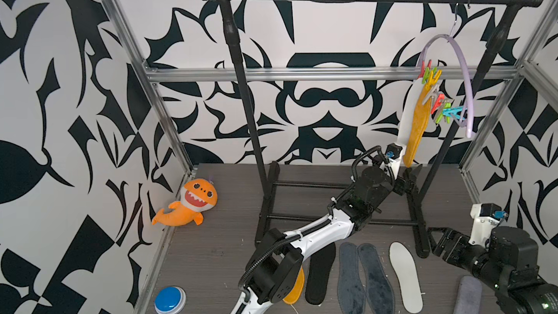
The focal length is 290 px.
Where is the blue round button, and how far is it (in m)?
(171, 299), 0.863 m
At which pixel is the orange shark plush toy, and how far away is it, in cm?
(196, 195), 102.5 cm
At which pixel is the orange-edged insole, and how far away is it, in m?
(403, 260), 0.960 m
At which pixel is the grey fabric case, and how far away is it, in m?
(468, 305), 0.837 m
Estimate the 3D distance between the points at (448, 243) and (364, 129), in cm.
64.8
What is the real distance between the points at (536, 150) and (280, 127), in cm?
85.3
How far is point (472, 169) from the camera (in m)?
1.265
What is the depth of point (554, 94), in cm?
79.0
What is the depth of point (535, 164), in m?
0.882
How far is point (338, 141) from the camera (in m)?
1.179
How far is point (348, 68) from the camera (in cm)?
93.9
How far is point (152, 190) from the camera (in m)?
1.006
